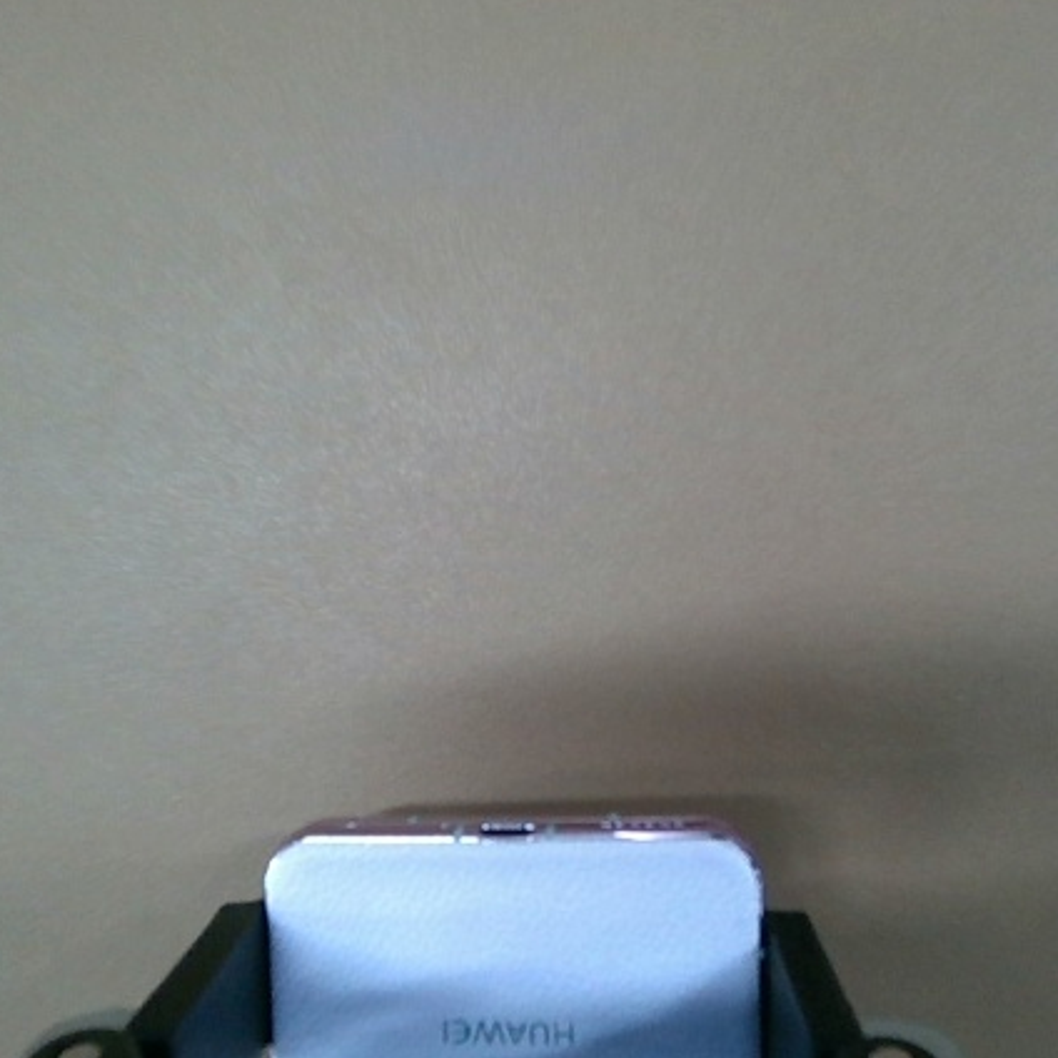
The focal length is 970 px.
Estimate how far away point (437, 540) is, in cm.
17.3
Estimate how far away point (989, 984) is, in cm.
17.0
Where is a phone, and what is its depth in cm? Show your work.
Location: (517, 1001)
Endpoints: (273, 1003), (757, 1003)
Span in the image = 757 - 273 = 484 px
Physical span ≈ 7.3 cm
Distance = focal length * physical span / span in the image = 970 * 7.3 / 484 = 14.6 cm
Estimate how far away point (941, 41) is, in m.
0.169
